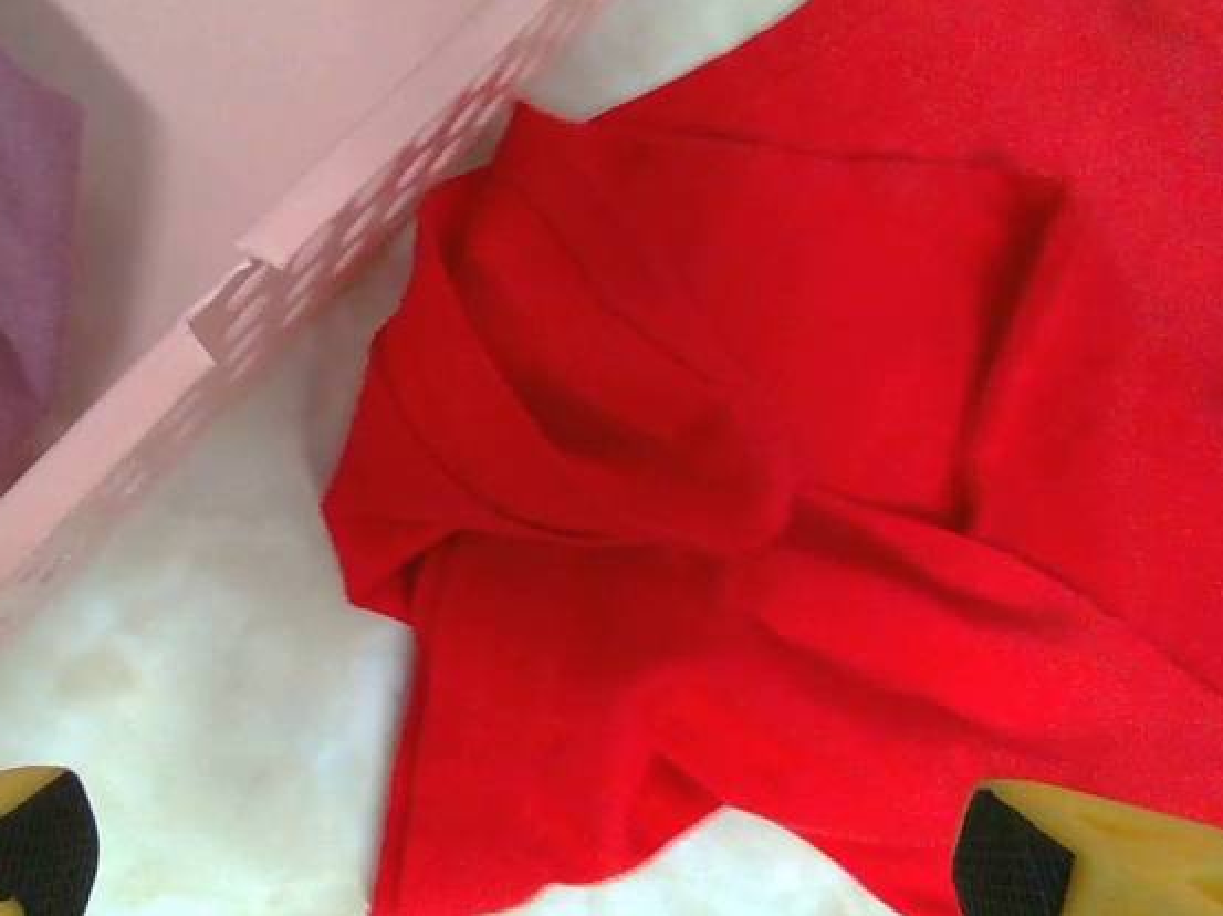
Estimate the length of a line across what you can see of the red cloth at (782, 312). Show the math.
True size ≈ 19.7 cm
Endpoints: (782, 25), (782, 821)
Size in pixels = 821 - 25 = 796 px
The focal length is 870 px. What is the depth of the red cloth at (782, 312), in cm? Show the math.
Depth = focal length · true size / size in pixels = 870 · 19.7 / 796 = 21.5 cm
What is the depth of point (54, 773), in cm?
8.9
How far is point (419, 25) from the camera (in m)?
0.198
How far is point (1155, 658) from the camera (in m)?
0.230
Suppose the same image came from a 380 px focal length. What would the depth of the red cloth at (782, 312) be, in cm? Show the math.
Depth = focal length · true size / size in pixels = 380 · 19.7 / 796 = 9.4 cm
